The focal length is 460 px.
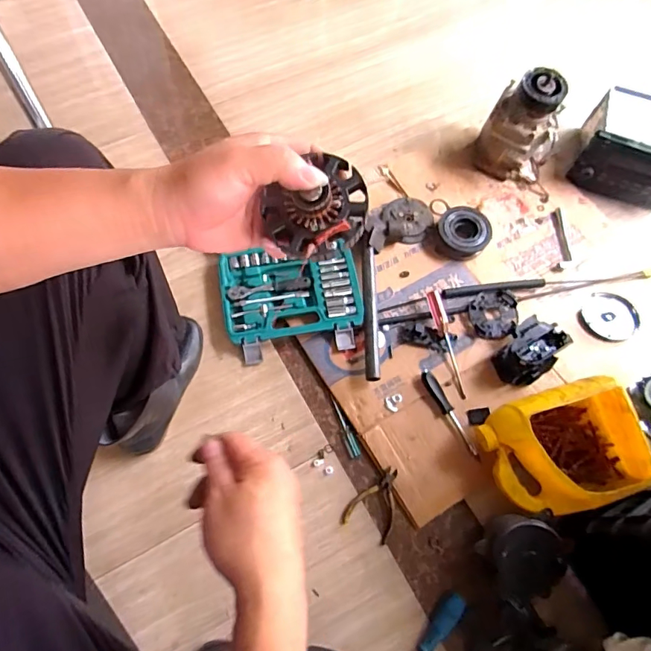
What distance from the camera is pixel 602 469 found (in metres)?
0.761

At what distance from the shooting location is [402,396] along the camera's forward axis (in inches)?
31.42

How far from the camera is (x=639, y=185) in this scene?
3.305 ft

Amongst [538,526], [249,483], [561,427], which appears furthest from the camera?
[561,427]

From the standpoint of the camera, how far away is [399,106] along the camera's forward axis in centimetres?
112.8

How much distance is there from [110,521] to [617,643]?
71.2 cm

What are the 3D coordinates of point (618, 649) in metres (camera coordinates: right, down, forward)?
(0.341, 0.381, 0.541)

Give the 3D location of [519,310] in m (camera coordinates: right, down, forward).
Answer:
(0.363, -0.025, 0.889)

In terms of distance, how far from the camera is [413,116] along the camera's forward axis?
3.674 ft

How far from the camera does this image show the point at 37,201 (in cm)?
30.3

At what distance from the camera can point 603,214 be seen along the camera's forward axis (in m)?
1.020

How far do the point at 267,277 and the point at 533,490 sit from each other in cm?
58.1

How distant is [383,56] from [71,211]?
3.658 ft

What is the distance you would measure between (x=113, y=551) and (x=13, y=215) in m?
0.589

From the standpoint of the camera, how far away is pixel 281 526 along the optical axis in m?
0.287

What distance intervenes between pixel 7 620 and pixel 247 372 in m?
0.511

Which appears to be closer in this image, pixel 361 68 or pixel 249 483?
pixel 249 483

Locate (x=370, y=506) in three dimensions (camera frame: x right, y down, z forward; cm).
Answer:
(7.2, 29.8, 74.0)

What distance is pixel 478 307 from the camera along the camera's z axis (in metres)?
0.875

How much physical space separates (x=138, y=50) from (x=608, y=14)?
1.267 metres

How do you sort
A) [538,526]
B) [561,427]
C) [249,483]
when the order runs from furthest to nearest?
[561,427] > [538,526] > [249,483]

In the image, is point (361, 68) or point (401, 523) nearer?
point (401, 523)
